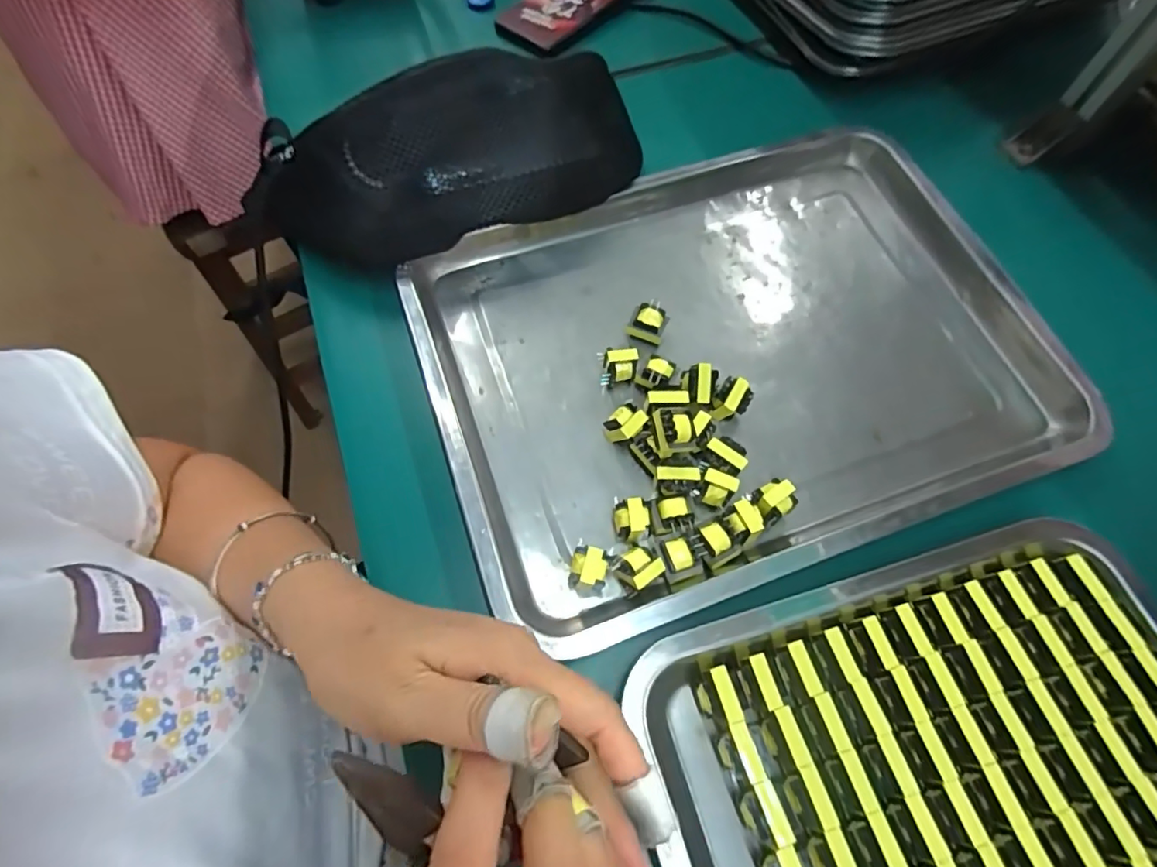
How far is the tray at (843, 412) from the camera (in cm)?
36.1
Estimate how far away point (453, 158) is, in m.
0.331
